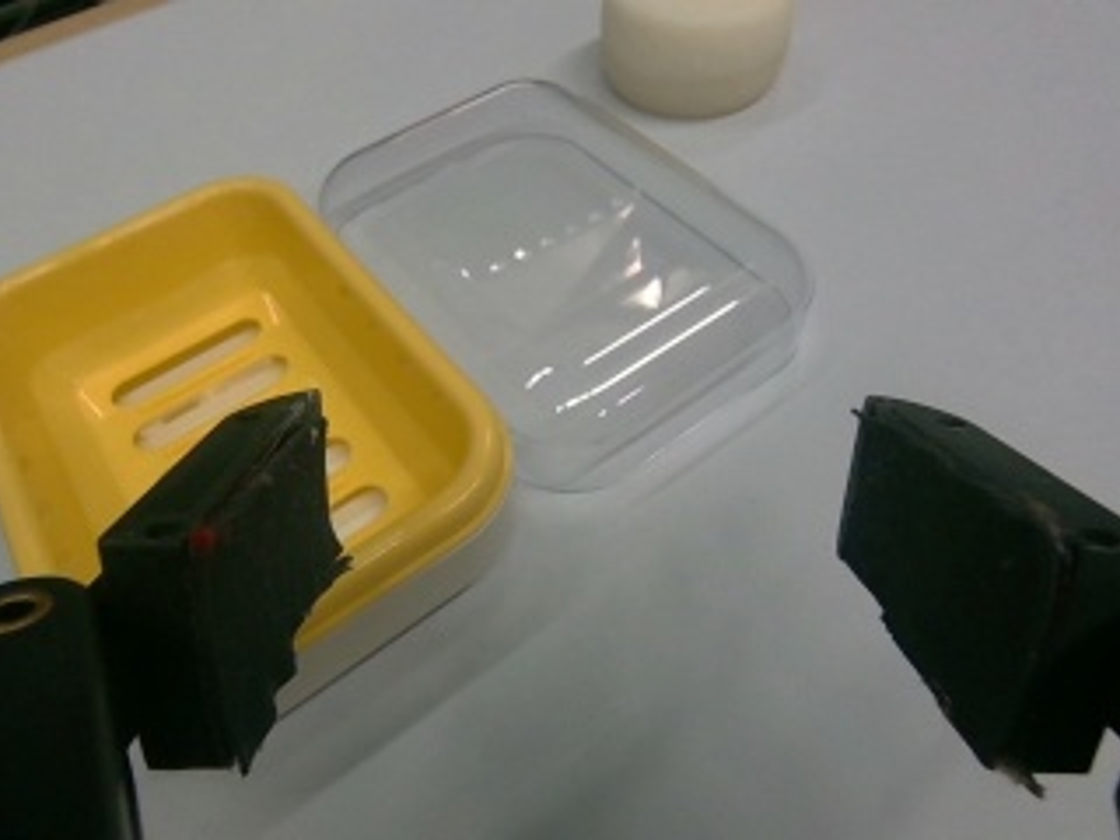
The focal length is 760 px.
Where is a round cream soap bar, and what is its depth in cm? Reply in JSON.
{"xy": [694, 43], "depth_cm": 24.5}
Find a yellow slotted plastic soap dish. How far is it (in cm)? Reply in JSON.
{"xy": [54, 330], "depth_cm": 19.9}
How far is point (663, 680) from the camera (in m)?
0.157
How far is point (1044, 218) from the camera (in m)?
0.226
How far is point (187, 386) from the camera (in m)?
0.203
